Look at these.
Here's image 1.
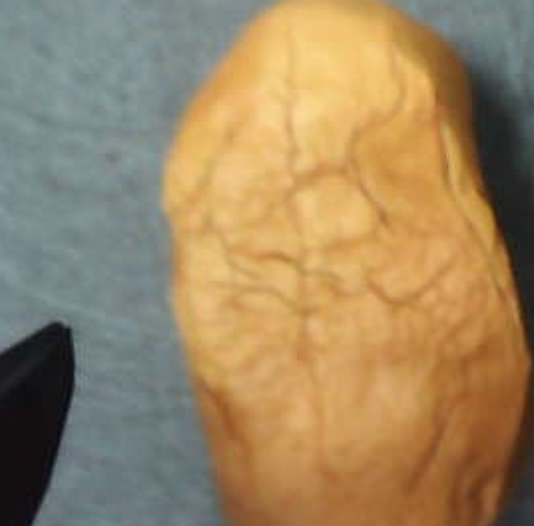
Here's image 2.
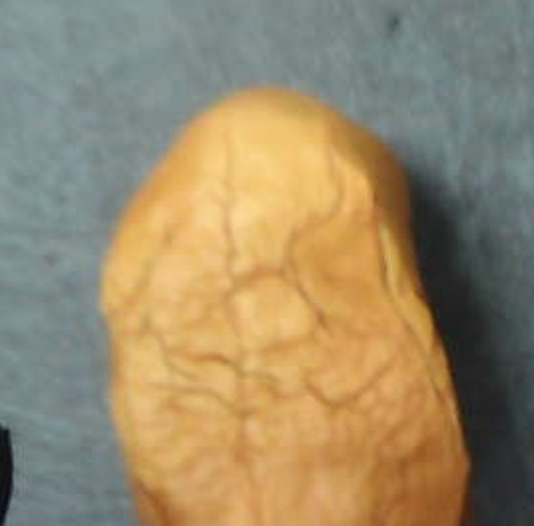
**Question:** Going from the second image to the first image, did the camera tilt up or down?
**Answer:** down

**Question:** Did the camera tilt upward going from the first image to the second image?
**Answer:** yes

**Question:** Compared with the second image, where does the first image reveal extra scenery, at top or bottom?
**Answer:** bottom

